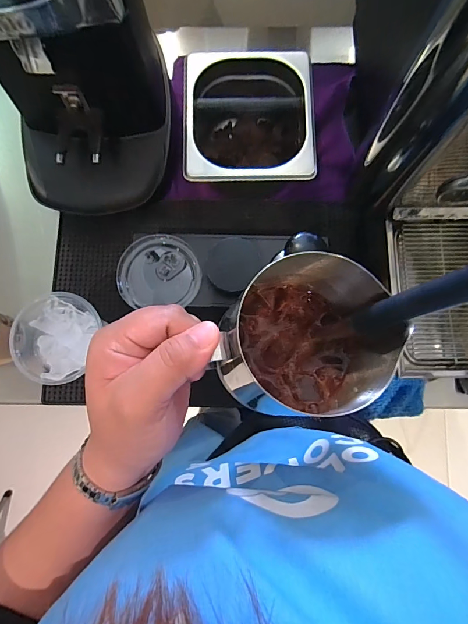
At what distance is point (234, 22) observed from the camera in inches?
25.67

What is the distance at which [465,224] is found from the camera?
407 mm

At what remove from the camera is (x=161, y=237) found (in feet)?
1.356

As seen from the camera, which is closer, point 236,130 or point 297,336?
point 297,336

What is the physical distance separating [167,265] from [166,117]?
225 mm

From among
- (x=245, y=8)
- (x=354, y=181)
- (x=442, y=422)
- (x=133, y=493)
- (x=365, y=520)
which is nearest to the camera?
(x=365, y=520)

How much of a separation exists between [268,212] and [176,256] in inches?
7.18

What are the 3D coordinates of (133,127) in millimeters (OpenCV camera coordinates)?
(-137, -252, 477)

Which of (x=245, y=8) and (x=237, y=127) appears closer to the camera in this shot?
(x=237, y=127)

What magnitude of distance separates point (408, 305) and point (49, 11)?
0.398m

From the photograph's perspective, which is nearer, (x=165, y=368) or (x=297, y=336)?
(x=165, y=368)

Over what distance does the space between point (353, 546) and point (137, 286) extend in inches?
13.19

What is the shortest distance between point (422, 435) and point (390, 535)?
1278 mm

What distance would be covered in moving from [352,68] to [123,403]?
58.2cm

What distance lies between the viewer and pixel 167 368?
158mm

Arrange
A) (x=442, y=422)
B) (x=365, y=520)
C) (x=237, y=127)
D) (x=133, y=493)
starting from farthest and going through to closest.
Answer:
(x=442, y=422)
(x=237, y=127)
(x=133, y=493)
(x=365, y=520)

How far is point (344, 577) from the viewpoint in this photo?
0.153 m

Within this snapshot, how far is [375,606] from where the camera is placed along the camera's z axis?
14.5cm

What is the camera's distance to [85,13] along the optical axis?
1.090ft

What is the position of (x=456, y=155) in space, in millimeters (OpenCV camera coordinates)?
(277, -194, 433)

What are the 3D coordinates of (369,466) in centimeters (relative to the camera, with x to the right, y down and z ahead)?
(9.4, 10.8, 24.3)

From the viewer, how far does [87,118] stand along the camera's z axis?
435mm

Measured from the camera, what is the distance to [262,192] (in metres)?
0.519
